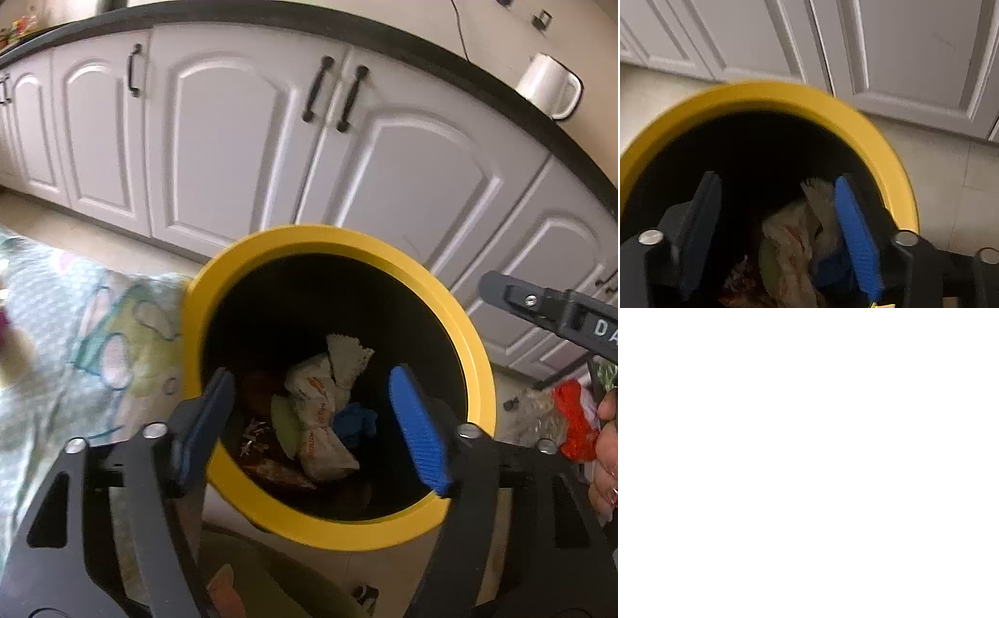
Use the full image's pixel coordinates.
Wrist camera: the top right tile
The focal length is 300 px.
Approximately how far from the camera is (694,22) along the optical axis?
65.6 centimetres

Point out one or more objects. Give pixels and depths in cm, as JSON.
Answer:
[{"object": "bin", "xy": [897, 177], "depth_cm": 20.1}, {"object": "wrappers", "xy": [795, 250], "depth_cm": 34.4}]

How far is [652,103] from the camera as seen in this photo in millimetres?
1062

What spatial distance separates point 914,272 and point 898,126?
754 mm

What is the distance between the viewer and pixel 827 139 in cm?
25.9

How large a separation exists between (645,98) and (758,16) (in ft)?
2.560

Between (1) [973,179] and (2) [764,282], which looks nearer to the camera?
(2) [764,282]

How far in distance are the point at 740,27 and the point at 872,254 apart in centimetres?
64.3

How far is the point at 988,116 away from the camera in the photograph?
21.39 inches

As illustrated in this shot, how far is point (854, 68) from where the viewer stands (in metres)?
0.596

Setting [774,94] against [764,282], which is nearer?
[774,94]

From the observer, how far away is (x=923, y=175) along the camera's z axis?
0.713 metres

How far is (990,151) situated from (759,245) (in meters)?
0.634

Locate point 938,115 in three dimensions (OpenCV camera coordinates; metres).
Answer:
(0.288, -0.077, 0.613)

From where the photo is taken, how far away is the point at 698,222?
0.308 feet

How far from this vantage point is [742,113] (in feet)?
0.898

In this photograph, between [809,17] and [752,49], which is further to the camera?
[752,49]

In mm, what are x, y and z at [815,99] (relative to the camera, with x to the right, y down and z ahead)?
(5, -45, 244)
